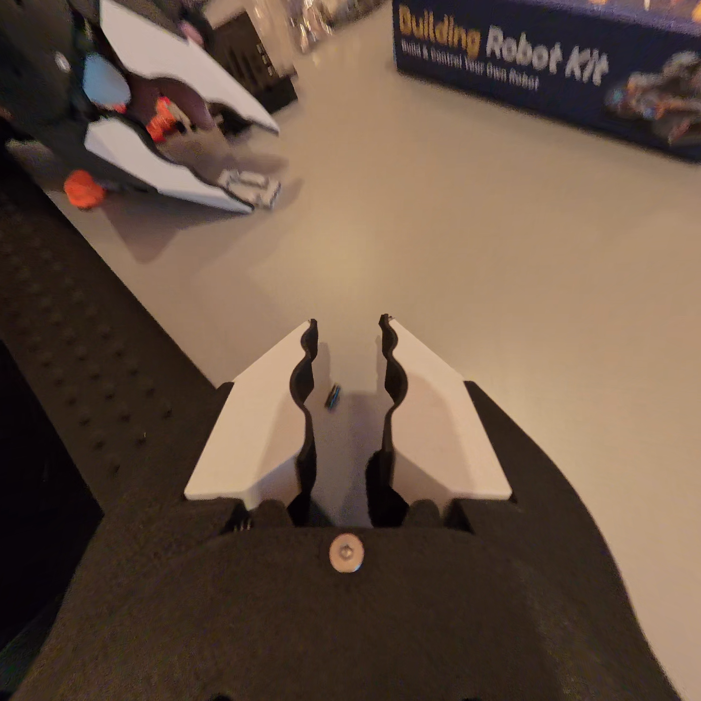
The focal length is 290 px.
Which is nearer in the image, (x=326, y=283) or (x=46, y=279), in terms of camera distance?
(x=326, y=283)

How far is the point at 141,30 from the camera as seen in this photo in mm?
164

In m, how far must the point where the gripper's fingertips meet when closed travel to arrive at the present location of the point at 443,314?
0.069

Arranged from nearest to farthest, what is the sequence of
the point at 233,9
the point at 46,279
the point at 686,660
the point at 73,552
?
the point at 686,660 < the point at 46,279 < the point at 73,552 < the point at 233,9

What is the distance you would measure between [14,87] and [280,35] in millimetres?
232

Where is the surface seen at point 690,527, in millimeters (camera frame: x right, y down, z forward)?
(159, 83, 138)

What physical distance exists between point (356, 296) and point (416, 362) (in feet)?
0.366

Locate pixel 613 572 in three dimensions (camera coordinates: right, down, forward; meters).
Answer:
(0.046, 0.039, 0.051)

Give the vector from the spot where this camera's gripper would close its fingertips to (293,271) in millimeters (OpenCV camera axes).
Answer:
(-43, -45, 67)

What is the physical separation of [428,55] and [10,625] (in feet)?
1.966

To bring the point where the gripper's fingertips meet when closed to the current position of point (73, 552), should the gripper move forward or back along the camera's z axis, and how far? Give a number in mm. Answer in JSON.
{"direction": "forward", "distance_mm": 138}

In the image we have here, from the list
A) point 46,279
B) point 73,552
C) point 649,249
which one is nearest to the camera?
point 649,249

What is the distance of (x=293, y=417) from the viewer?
8.0 centimetres

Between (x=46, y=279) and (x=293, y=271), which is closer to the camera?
(x=293, y=271)

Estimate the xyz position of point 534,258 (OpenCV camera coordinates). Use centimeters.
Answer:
(11.5, -5.7, 18.4)

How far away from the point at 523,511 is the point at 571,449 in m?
0.127

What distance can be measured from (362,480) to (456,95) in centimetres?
28.8

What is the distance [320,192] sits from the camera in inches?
9.15

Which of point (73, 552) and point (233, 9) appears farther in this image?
point (233, 9)

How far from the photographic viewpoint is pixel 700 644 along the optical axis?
128 mm

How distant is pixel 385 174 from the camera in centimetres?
22.3

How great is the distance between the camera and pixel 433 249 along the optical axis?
0.200m

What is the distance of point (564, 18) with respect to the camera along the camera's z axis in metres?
0.158

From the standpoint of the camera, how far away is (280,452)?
0.071 metres

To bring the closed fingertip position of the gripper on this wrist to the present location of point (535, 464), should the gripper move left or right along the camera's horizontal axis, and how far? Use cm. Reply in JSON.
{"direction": "right", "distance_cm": 4.3}

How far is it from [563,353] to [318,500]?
0.166 metres

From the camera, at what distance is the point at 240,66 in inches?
9.90
